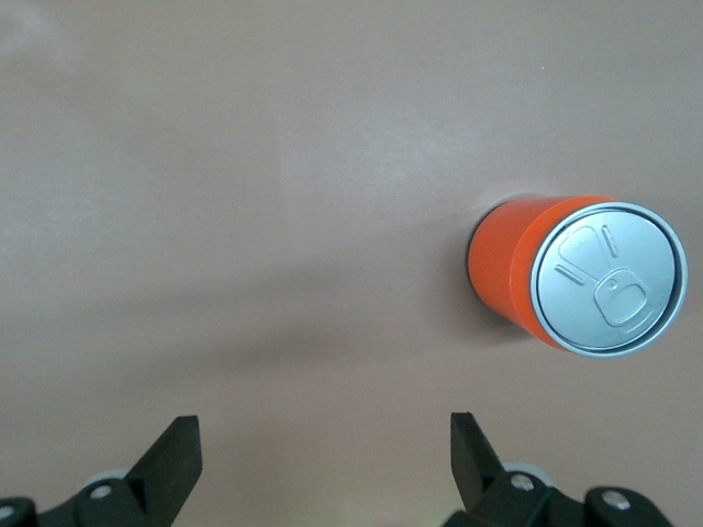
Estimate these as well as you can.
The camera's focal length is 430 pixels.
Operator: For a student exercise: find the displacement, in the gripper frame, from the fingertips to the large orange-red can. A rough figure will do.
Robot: Right 256 millimetres; up 21 millimetres; forward 279 millimetres
